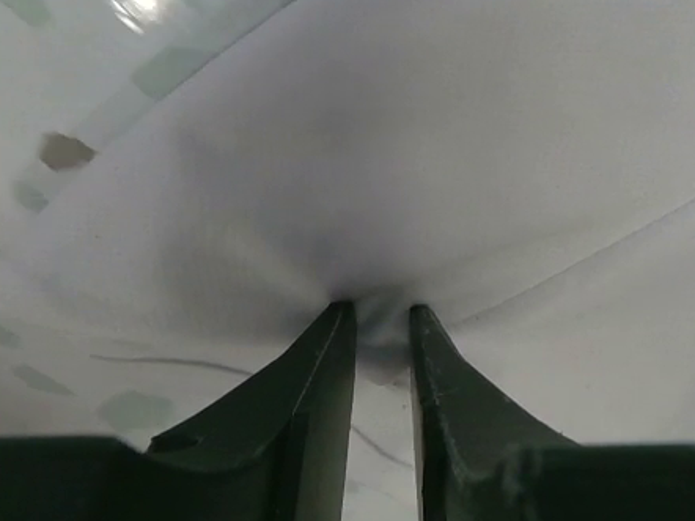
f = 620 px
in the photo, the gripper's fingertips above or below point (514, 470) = Above.
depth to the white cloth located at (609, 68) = 12cm.
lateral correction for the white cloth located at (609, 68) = Right.
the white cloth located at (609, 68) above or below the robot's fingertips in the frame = Above.
